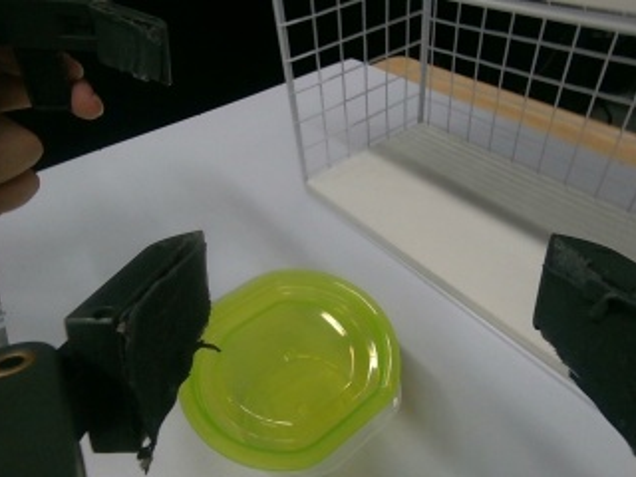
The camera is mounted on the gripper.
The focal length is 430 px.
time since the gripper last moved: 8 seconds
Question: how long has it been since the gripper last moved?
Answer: it's been 8 seconds since the gripper last moved.

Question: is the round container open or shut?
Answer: shut

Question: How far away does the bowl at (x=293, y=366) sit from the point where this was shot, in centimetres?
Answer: about 21.0 cm

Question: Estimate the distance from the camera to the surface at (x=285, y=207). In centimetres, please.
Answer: about 39.4 cm

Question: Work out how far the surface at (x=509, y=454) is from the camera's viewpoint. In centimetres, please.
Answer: about 22.0 cm

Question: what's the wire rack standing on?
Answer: a white table

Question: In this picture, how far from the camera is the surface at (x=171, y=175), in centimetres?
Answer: about 45.5 cm

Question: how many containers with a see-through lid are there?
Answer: just one

